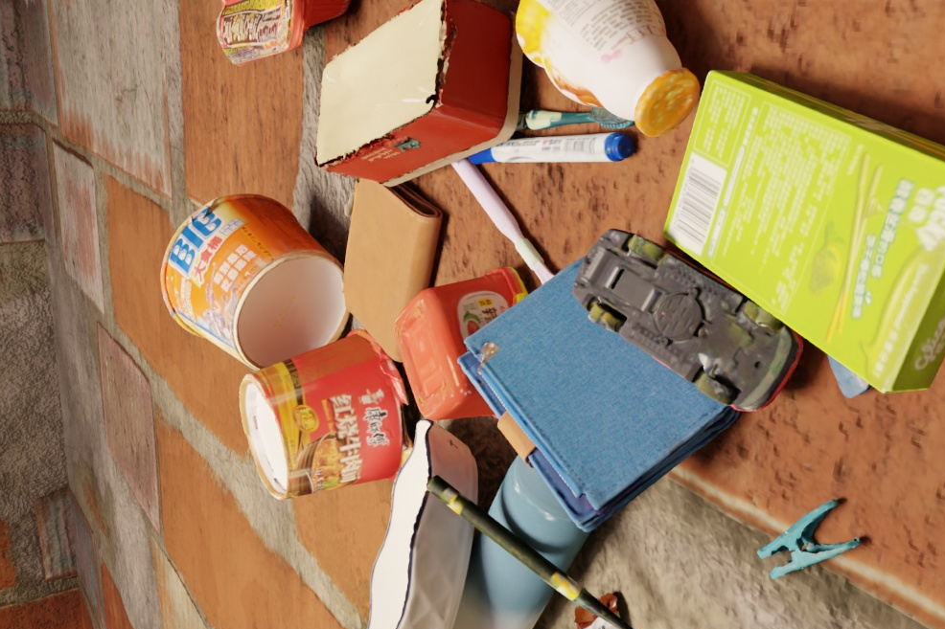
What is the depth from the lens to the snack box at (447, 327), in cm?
57.9
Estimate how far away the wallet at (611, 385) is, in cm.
48.1
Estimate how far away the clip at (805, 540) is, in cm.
41.8
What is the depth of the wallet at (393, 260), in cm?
71.0
